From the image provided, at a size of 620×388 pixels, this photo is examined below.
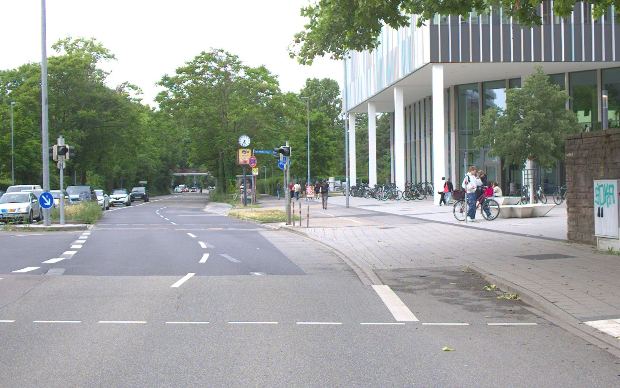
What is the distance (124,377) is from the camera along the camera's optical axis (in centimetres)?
862

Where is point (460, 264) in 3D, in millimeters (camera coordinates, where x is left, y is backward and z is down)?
(-2765, -20032, 1340)

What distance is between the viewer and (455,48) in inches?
2493

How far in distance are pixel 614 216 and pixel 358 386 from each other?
1367cm

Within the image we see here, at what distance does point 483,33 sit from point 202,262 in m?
44.3

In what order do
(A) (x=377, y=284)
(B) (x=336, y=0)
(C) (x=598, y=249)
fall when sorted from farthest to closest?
1. (C) (x=598, y=249)
2. (B) (x=336, y=0)
3. (A) (x=377, y=284)

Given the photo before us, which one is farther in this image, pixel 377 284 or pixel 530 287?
pixel 377 284

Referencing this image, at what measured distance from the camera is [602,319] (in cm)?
1234

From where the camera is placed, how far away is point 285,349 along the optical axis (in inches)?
403

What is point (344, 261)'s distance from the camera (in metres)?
22.5

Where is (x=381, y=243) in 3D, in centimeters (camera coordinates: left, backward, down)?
(-187, -2821, 136)

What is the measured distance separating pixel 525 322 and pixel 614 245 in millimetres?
9105

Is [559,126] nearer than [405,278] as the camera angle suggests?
No

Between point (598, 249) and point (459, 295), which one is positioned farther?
point (598, 249)

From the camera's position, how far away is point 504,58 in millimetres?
63597

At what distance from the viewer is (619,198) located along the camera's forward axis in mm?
20517

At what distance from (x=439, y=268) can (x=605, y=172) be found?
4949 millimetres

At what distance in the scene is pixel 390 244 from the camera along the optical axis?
27505mm

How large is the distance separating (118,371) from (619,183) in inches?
542

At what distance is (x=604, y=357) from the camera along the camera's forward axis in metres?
9.79

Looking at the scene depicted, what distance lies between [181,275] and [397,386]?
1081 cm

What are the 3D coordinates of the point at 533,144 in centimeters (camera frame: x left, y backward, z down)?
(-969, -4748, -193)

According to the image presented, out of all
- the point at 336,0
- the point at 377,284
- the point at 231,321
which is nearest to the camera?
the point at 231,321
